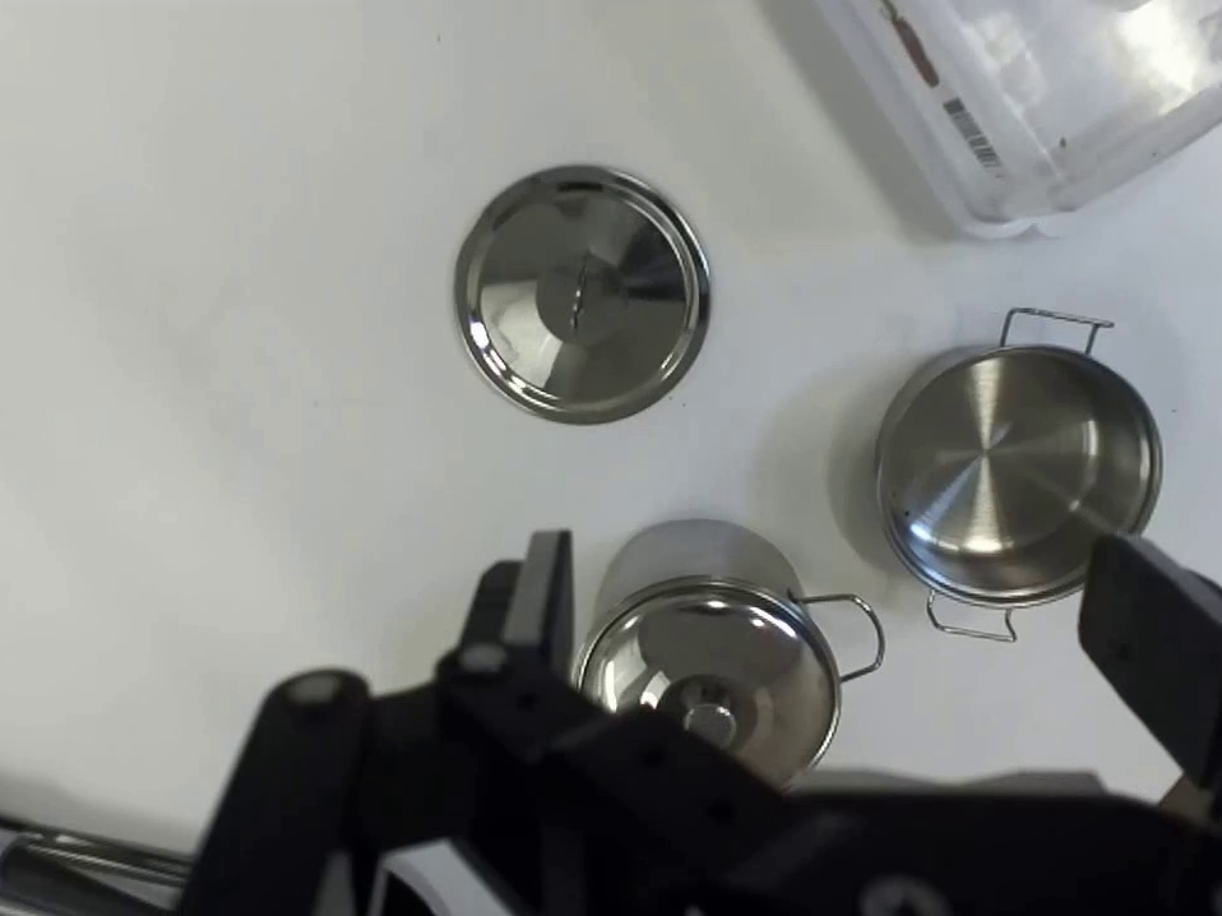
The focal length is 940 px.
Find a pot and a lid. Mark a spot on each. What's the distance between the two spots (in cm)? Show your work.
Pot: pixel (1019, 450), depth ≈ 36.5 cm
Lid: pixel (582, 276), depth ≈ 36.5 cm
Offset in the image plane ≈ 18.4 cm
Depth offset = 36.5 - 36.5 = 0.0 cm
Distance = √(offset in the image plane² + depth offset²) = √(18.4² + 0.0²) = 18.4 cm
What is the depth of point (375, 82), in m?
0.351
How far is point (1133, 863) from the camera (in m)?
0.087
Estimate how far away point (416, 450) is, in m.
0.388
